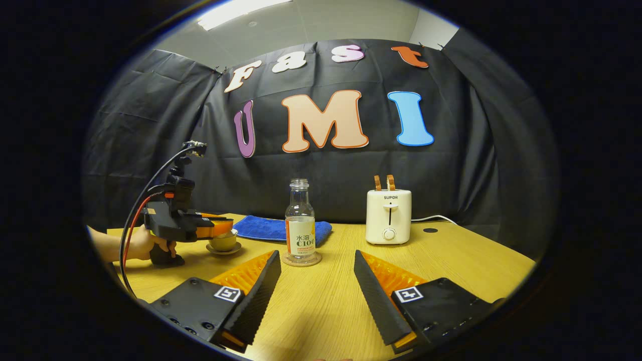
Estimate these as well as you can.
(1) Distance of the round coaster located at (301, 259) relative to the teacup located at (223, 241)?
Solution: 19.7 cm
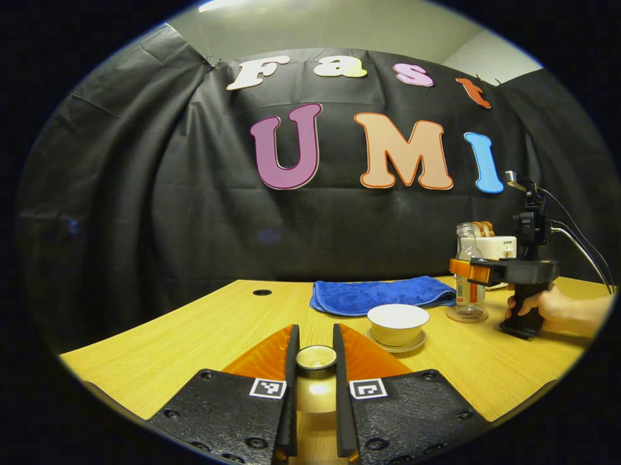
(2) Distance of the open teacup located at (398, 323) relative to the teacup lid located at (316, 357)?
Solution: 17.0 cm
